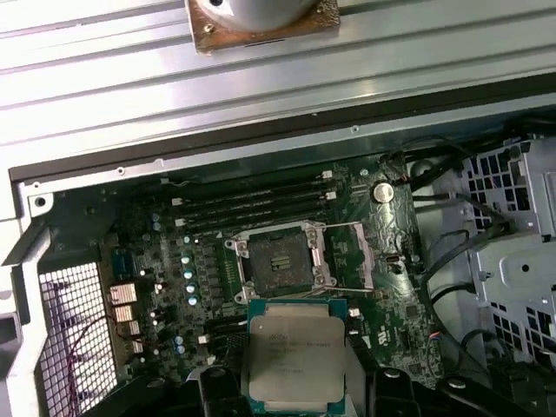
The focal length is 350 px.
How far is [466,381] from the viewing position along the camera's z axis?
0.345 feet

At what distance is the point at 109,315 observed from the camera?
31.3 centimetres

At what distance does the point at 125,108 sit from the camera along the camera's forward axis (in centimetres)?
37.1

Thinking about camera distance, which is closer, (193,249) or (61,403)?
(61,403)

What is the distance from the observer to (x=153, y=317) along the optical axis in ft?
1.109

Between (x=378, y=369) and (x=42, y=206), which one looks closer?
(x=378, y=369)

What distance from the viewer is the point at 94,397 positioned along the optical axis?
26.6 centimetres

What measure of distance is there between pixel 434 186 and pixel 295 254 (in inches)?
6.54

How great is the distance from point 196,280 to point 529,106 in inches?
11.75

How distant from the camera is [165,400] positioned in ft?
0.325

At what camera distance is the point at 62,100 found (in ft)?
1.216

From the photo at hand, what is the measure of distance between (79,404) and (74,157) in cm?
17.7

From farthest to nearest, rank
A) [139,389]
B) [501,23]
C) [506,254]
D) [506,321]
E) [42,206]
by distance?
[501,23]
[506,321]
[506,254]
[42,206]
[139,389]

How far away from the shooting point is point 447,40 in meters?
0.374

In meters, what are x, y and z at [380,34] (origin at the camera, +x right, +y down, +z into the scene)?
(0.113, -0.194, 0.374)

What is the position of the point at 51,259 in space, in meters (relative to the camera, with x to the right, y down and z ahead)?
(-0.161, 0.034, 0.244)

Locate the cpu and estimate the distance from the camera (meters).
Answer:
(295,356), 0.152 meters

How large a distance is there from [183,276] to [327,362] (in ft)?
0.736
